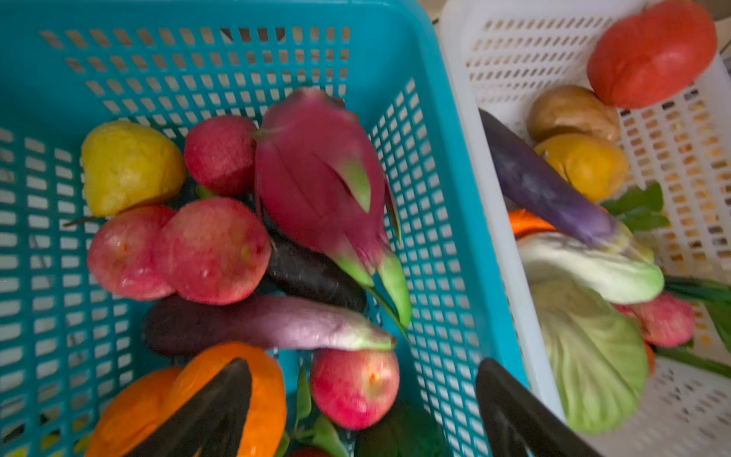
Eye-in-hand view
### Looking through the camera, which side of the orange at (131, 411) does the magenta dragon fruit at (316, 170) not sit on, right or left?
left

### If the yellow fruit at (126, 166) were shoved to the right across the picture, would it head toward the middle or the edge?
the middle

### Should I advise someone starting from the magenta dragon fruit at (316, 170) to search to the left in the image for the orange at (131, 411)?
yes

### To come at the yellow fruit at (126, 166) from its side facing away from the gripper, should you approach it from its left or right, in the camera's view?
left

